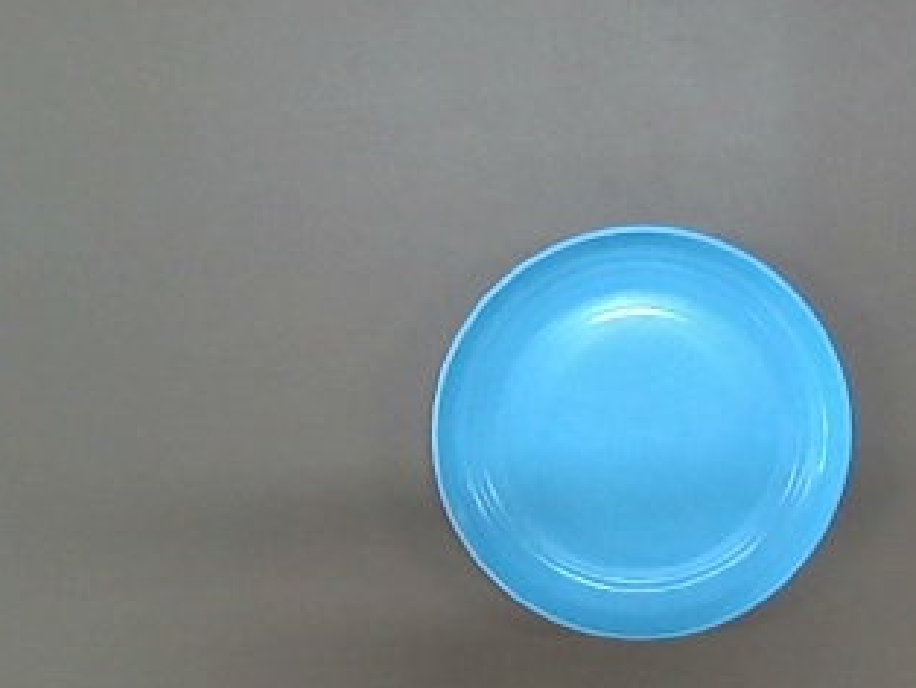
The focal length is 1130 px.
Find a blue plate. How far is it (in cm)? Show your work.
Pixel: (643, 418)
Edge pixels: (433, 432), (850, 432)
Size in the image = 850 - 433 = 417 px
Real size ~ 19.6 cm
Distance = focal length * real size / size in the image = 1130 * 19.6 / 417 = 53.1 cm
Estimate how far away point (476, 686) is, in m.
0.57
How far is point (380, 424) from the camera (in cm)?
55.3
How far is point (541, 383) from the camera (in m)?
0.55
